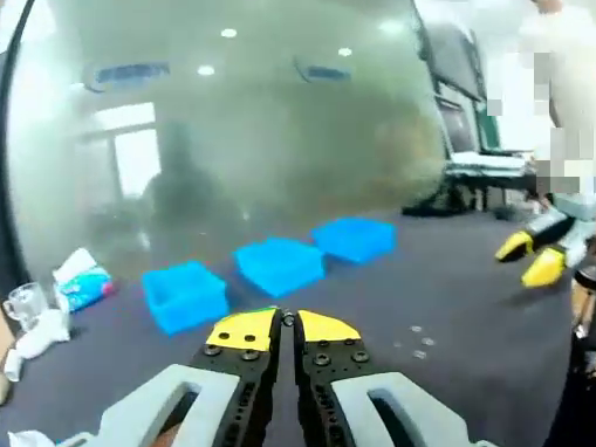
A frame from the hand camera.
Operator: How far does the camera sit from point (176, 149)? Reply in plain English.
Robot: Relative to the camera, point (176, 149) sits at a depth of 54.0 cm.
Operator: What's the distance to point (252, 327) from the camera position? Reply in plain English.
Robot: The estimated depth of point (252, 327) from the camera is 8.8 cm.
Operator: Between point (453, 268) and point (451, 109), which is further from where the shot was taken? Reply in plain English.
Robot: When point (451, 109) and point (453, 268) are compared by camera distance, the farther is point (451, 109).
